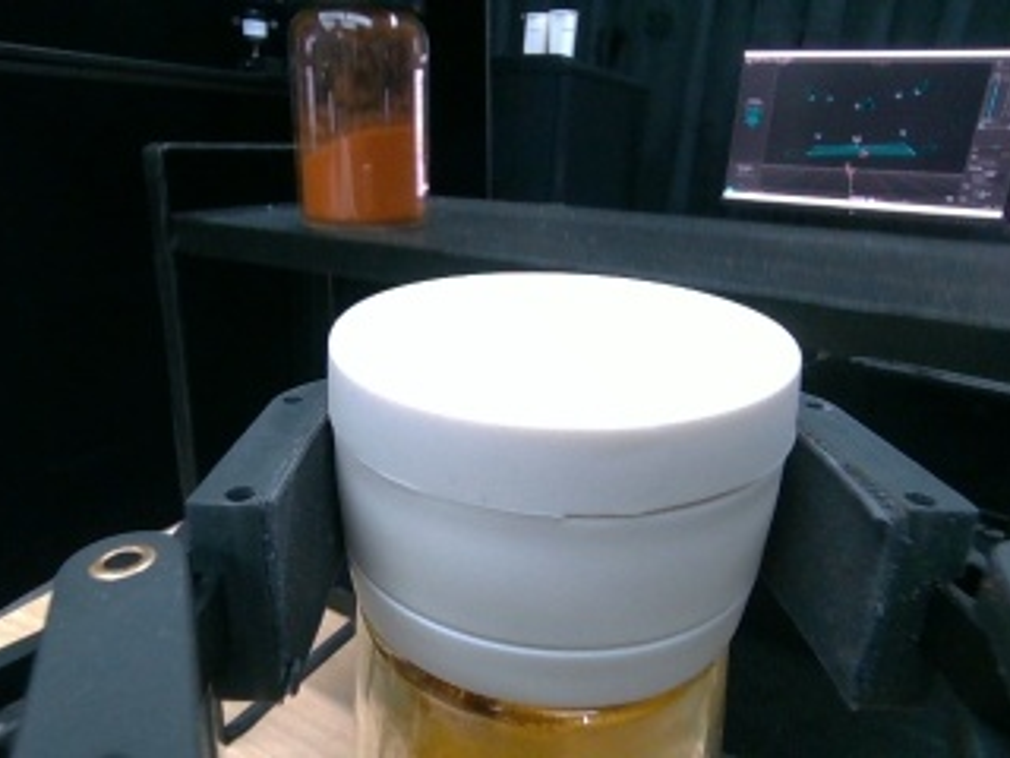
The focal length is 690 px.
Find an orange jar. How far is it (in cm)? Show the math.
Position in the image: (358, 39)
Edges: (295, 113), (424, 113)
Size in pixels = 424 - 295 = 129 px
Actual size ≈ 5.1 cm
Distance = focal length × actual size / size in pixels = 690 × 5.1 / 129 = 27.3 cm
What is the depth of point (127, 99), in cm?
111.5
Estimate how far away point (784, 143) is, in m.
1.819
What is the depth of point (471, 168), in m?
1.405
